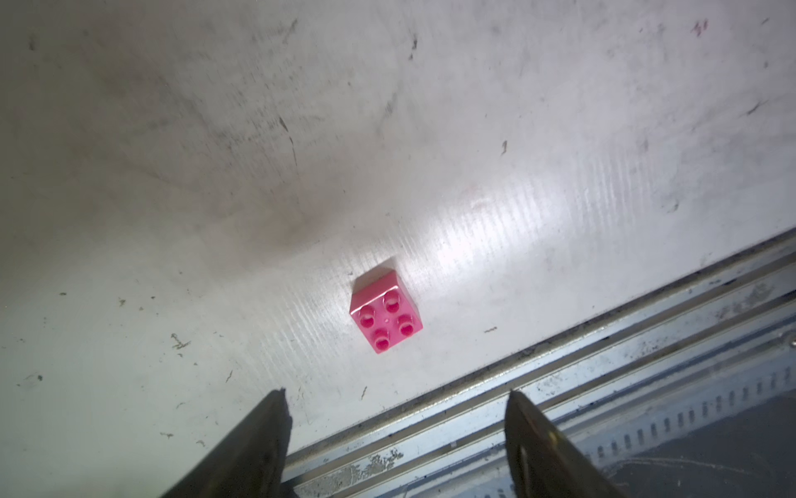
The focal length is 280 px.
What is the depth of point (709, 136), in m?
0.160
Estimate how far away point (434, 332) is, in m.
0.185
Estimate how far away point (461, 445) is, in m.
0.218
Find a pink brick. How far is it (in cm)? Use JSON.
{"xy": [385, 315], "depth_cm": 15.6}
